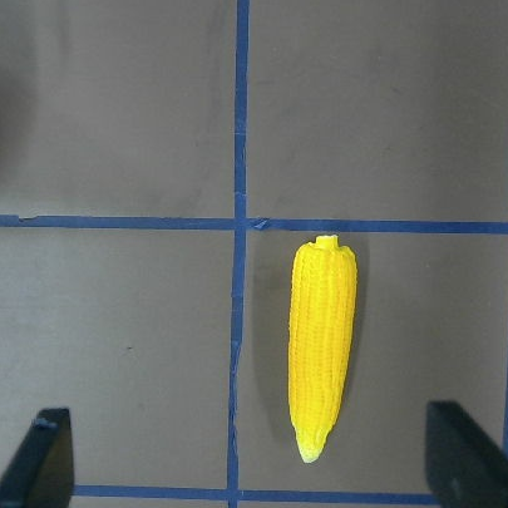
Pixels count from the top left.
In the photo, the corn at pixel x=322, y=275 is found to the right of the gripper.
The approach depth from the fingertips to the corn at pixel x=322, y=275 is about 11.5 in.
